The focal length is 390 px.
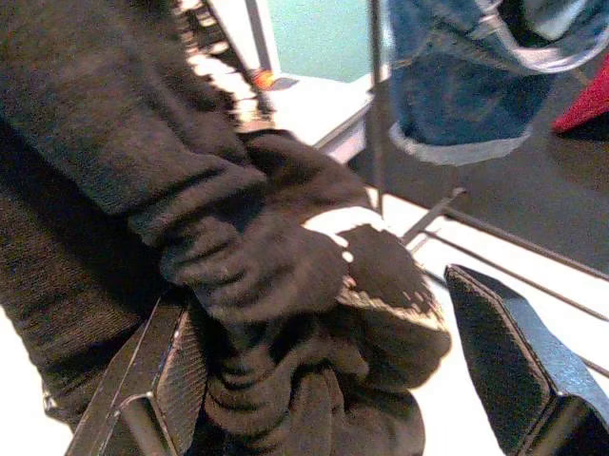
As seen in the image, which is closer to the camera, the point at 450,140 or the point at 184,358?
the point at 184,358

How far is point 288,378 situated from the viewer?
94 millimetres

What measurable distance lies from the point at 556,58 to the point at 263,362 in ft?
1.416

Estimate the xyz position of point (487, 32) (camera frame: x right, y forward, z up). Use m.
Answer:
(0.184, 0.380, 0.189)

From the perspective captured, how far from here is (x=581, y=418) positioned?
0.065 meters

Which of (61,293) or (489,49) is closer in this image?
(61,293)

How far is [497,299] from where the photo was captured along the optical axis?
0.086 meters

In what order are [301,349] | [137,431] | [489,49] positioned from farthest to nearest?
[489,49]
[301,349]
[137,431]

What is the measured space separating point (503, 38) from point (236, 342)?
1.364 feet

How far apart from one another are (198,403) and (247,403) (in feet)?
0.042

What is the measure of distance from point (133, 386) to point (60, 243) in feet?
0.129

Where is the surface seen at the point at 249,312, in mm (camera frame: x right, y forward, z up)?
(-12, 87, -20)

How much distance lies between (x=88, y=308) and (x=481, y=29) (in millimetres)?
426

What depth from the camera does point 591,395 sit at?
66 millimetres

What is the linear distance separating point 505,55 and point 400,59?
0.113m

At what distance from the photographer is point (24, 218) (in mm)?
84

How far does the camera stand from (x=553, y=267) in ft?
3.007

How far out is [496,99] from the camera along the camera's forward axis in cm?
46.2

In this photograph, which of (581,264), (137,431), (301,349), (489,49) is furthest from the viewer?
(581,264)

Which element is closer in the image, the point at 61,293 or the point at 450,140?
the point at 61,293

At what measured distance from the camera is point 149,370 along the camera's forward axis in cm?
7.1

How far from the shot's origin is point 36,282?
0.282 ft

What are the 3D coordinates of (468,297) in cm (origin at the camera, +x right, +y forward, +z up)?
(4.2, 9.7, -1.9)
